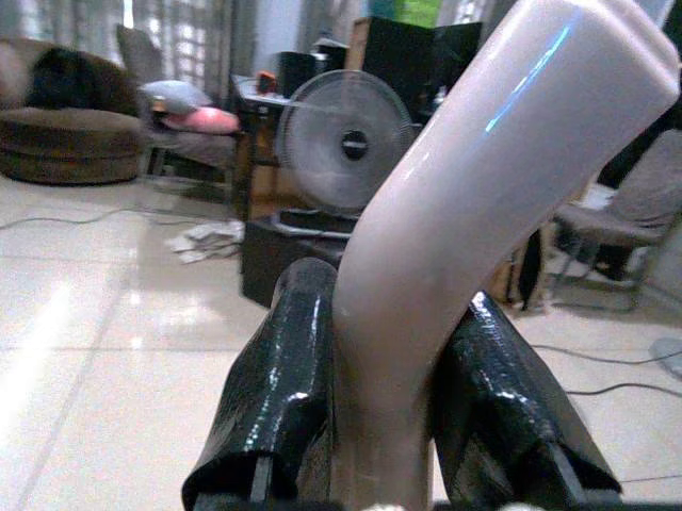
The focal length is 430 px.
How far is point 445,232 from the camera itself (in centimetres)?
6.1

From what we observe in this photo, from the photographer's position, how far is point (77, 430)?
887 mm

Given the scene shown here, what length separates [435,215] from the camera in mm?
62

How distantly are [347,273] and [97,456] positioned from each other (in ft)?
3.258

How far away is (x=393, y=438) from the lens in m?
0.073

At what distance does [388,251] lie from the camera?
0.214 feet

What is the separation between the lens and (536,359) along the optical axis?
0.065 metres

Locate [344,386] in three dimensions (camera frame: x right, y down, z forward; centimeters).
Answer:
(0.1, 2.3, 7.2)

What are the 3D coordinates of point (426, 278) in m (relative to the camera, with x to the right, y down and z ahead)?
(0.013, 0.004, 0.063)

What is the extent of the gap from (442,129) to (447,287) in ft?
0.077

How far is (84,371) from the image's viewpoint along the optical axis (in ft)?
3.369

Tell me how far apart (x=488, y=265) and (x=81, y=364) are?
120.8cm

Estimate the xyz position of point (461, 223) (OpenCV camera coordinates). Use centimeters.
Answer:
(1.7, -0.4, 6.1)

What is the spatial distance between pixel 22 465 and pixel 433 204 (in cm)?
104.3

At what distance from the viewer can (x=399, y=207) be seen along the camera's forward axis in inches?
2.58

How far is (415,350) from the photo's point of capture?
6.6 centimetres
